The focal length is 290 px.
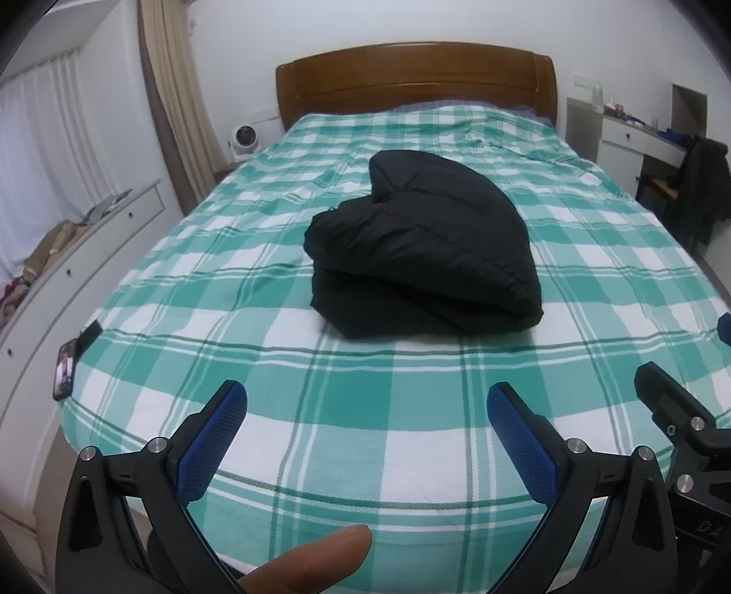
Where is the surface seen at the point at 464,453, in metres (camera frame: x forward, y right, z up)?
(0.233, 0.093, -0.147)

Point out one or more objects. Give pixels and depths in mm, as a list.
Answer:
- bed (368, 436): 262 mm

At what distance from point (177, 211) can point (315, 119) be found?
51.80 inches

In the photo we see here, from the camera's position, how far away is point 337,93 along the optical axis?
150.9 cm

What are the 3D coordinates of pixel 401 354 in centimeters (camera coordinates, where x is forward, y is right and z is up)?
(33.5, 4.2, -6.7)

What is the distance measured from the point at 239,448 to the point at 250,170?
1215 millimetres

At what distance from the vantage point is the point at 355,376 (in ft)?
1.047

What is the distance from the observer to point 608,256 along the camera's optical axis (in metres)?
0.422

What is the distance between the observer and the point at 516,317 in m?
0.289

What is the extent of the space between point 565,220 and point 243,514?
0.768 metres

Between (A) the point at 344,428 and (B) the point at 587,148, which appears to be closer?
(A) the point at 344,428

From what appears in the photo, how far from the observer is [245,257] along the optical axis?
0.535 metres

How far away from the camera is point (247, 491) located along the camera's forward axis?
0.221m

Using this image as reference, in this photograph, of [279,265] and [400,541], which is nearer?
[400,541]

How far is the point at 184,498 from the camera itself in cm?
5.2

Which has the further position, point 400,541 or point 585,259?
point 585,259

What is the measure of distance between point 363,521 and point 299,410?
0.450 ft

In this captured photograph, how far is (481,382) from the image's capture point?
0.289m
